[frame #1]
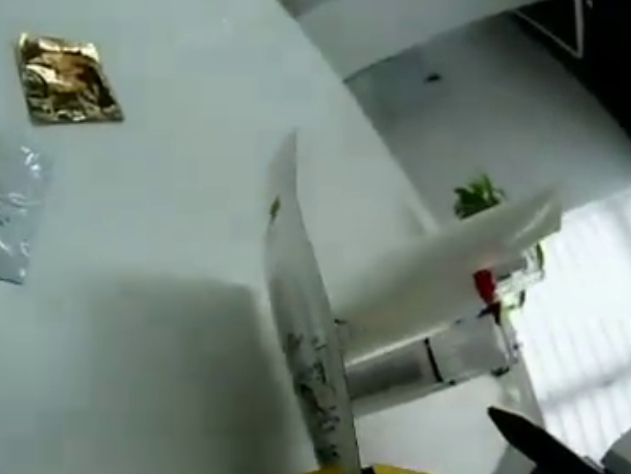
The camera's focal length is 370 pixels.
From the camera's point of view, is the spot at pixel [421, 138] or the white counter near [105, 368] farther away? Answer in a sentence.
Seen from the camera, of the white counter near [105, 368] and the spot at pixel [421, 138] the further one is the spot at pixel [421, 138].
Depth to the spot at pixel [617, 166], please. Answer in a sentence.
The photo places the spot at pixel [617, 166] at a depth of 199 cm.
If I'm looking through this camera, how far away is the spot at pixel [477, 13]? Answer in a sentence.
Looking through the camera, the spot at pixel [477, 13] is about 231 cm away.
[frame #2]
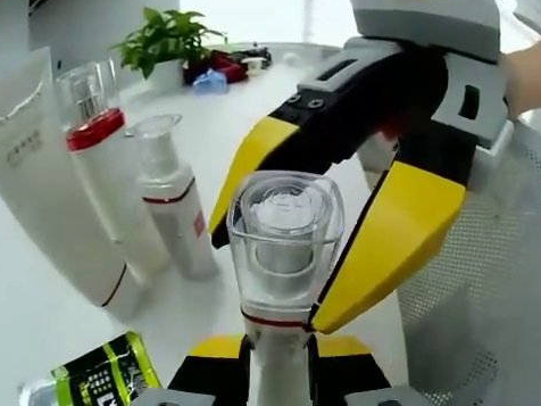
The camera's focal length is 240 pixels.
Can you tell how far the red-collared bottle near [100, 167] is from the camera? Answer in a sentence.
The distance between the lens and the red-collared bottle near [100, 167] is 11 cm.
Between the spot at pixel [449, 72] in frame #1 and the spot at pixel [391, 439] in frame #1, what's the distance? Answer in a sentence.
Measured in 3D, the distance from the spot at pixel [449, 72] in frame #1 to the spot at pixel [391, 439] in frame #1 is 336 cm.
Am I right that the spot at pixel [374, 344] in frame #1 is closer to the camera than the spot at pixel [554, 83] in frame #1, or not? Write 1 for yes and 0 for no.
1
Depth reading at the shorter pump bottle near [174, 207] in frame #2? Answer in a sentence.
The camera sees the shorter pump bottle near [174, 207] in frame #2 at a depth of 13 cm.
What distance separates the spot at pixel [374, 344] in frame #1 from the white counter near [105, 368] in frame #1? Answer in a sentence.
Between the spot at pixel [374, 344] in frame #1 and the white counter near [105, 368] in frame #1, the distance is 18 cm.
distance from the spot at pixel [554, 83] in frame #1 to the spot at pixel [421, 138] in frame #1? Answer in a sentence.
The estimated distance from the spot at pixel [421, 138] in frame #1 to the spot at pixel [554, 83] in frame #1 is 133 cm.
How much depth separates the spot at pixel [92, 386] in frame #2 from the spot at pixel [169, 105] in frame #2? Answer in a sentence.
The depth of the spot at pixel [169, 105] in frame #2 exceeds that of the spot at pixel [92, 386] in frame #2 by 52 cm.
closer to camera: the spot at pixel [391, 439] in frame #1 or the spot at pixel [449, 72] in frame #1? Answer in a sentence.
For the spot at pixel [391, 439] in frame #1 versus the spot at pixel [449, 72] in frame #1, closer to the camera is the spot at pixel [391, 439] in frame #1.
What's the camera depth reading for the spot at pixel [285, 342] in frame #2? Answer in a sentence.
The depth of the spot at pixel [285, 342] in frame #2 is 9 cm.
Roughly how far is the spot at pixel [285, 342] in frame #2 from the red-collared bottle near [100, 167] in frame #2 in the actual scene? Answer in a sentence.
Measured point to point, the spot at pixel [285, 342] in frame #2 and the red-collared bottle near [100, 167] in frame #2 are 13 cm apart.
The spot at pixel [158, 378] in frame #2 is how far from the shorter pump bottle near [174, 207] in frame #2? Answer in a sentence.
Taking depth into account, the shorter pump bottle near [174, 207] in frame #2 and the spot at pixel [158, 378] in frame #2 are 11 cm apart.
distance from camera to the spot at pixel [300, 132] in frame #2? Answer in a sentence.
The range from the camera to the spot at pixel [300, 132] in frame #2 is 8 cm.
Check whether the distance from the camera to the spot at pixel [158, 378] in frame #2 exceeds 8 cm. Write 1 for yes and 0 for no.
1
